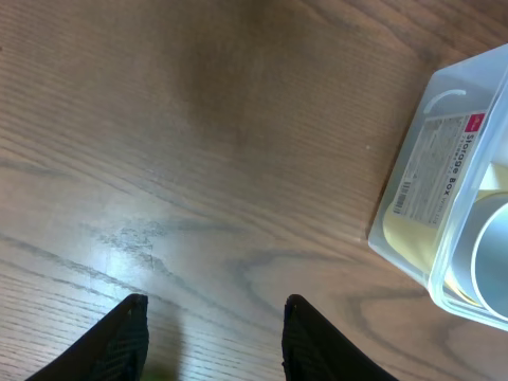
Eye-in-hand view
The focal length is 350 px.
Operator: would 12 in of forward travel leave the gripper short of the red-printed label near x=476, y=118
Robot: no
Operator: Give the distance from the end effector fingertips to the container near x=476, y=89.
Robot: I'd put it at 23 cm.
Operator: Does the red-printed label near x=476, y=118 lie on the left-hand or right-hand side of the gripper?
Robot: Should be right.
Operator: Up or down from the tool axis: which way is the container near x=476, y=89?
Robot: It's up.
